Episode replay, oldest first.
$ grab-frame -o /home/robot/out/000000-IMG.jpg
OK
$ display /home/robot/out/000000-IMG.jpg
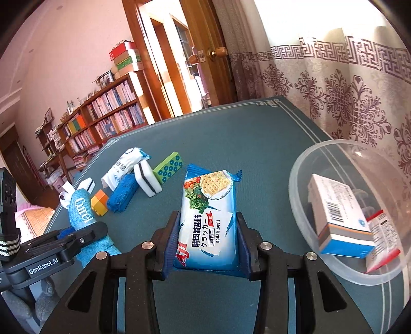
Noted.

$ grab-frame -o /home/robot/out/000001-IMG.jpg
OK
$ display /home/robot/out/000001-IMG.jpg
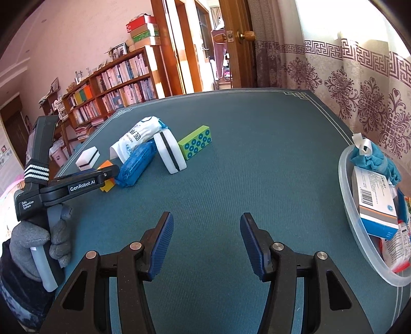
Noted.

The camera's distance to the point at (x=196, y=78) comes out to 81.9 in.
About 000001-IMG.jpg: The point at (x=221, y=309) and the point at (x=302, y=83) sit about 34.1 in from each other.
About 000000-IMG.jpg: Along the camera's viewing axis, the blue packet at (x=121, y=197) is 10.0 in out.
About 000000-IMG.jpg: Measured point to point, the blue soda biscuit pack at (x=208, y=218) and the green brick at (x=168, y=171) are 7.8 in apart.
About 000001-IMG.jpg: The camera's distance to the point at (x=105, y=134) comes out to 16.2 in.
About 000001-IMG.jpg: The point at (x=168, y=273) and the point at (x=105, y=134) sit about 17.9 in from each other.
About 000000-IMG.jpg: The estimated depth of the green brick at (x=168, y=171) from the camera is 11.3 in.
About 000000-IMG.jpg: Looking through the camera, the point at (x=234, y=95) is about 33.9 in away.
